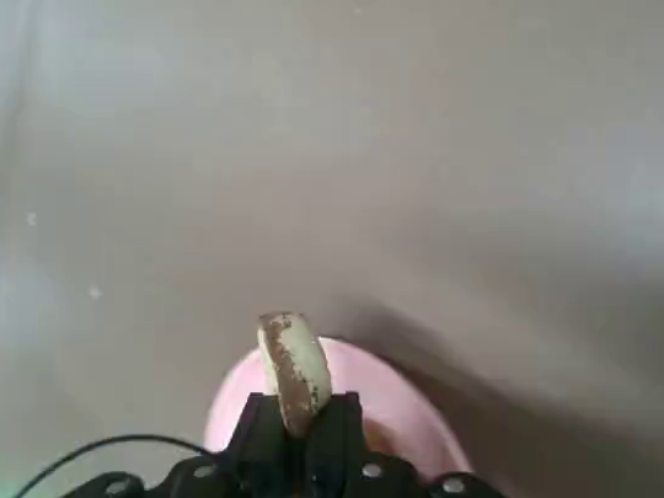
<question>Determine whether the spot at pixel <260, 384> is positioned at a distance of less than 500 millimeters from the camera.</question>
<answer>yes</answer>
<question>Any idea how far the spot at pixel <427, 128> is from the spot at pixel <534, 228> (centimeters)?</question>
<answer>7.9 centimeters</answer>
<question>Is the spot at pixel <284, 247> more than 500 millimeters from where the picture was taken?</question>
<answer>no</answer>
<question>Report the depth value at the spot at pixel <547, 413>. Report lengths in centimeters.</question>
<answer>22.0 centimeters</answer>
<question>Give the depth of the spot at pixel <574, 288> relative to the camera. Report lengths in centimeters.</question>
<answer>21.5 centimeters</answer>
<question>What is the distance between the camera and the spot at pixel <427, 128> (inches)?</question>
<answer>10.3 inches</answer>
